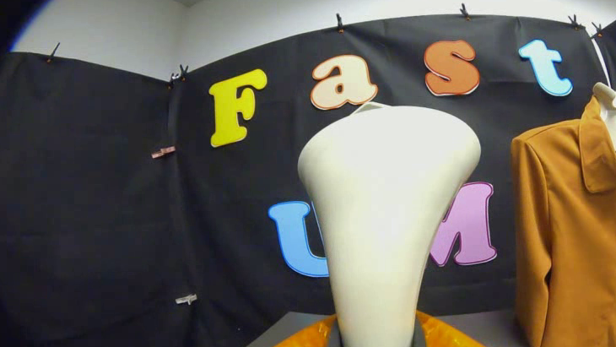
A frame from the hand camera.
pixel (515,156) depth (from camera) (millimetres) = 320
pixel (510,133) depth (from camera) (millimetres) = 714
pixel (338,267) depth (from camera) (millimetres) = 114
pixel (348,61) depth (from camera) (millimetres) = 930
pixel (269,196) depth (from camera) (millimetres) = 1006
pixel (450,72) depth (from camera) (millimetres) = 801
